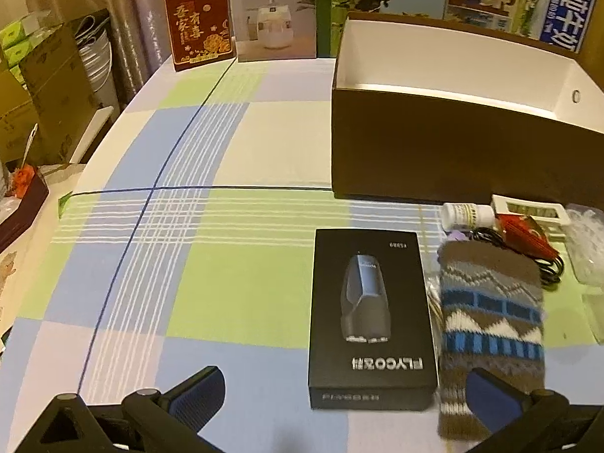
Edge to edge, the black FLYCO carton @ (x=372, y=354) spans 77 mm.
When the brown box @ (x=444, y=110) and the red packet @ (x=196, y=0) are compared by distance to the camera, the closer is the brown box.
